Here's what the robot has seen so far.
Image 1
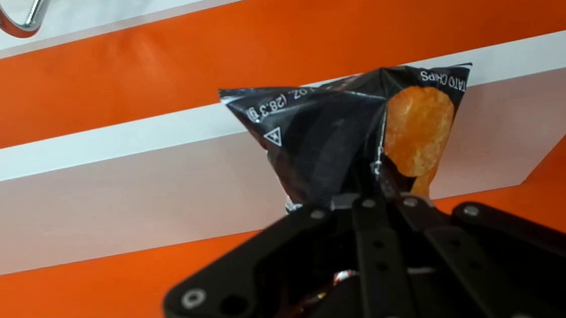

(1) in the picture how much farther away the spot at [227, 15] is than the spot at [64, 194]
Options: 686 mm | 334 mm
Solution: 334 mm
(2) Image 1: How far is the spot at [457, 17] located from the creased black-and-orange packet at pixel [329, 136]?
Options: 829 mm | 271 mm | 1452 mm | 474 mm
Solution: 474 mm
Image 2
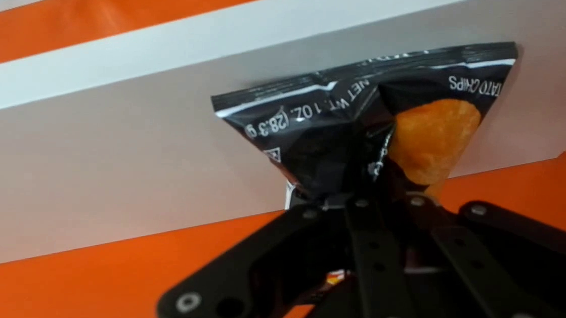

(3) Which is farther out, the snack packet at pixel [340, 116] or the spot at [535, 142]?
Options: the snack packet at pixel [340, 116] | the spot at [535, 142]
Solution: the spot at [535, 142]
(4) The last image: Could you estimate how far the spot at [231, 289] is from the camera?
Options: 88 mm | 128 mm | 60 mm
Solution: 88 mm
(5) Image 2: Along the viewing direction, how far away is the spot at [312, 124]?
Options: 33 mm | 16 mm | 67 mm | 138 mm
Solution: 138 mm
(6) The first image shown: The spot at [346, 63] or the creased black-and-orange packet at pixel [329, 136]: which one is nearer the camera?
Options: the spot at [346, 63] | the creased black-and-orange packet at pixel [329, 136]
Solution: the creased black-and-orange packet at pixel [329, 136]
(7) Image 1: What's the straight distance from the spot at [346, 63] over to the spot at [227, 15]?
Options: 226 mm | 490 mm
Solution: 226 mm
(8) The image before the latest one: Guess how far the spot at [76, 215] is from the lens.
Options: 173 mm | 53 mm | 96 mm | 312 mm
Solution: 312 mm
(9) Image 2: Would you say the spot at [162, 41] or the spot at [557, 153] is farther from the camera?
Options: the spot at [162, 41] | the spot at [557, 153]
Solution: the spot at [557, 153]
